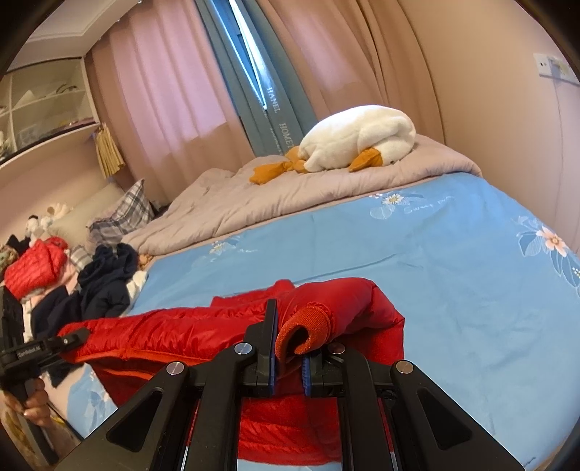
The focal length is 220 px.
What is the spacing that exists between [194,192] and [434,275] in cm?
133.3

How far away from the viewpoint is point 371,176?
673 mm

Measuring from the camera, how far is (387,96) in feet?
3.37

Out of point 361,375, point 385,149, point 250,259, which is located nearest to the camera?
point 361,375

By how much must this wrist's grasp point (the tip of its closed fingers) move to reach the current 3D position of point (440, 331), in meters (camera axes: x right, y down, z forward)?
(0.213, 0.080, 0.121)

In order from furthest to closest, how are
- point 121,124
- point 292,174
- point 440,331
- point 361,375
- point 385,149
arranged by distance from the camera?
point 121,124 > point 292,174 > point 385,149 > point 440,331 > point 361,375

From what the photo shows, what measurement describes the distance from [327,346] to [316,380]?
0.02 metres

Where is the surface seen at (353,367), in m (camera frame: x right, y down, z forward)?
(0.022, 0.041, 0.067)

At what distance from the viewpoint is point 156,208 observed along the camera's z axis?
1.41m

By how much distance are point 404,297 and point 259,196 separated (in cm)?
62.7

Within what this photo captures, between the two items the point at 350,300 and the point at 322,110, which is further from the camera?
the point at 322,110

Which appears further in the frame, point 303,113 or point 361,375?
point 303,113

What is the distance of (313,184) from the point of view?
2.447 ft

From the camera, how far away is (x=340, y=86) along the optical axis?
1050 millimetres

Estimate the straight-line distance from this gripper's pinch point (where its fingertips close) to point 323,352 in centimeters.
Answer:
5.2

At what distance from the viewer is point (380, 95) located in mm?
1029

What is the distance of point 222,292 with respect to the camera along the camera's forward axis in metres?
0.52

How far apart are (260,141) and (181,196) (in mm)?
614

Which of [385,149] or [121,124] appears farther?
[121,124]

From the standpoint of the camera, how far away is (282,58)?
3.109 feet

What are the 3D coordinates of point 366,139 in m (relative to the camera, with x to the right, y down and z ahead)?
(0.264, -0.378, 0.671)

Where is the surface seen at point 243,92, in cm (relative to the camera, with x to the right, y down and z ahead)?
(-27.8, -94.0, 108.7)

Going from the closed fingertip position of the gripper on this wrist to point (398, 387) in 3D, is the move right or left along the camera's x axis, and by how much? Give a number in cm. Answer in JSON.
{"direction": "right", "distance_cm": 3.4}

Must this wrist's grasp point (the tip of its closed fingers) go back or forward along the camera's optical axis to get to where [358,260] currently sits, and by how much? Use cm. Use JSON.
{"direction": "forward", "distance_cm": 31.7}

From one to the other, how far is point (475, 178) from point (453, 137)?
2.693ft

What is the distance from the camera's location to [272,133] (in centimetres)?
127.4

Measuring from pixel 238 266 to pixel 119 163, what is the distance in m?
1.38
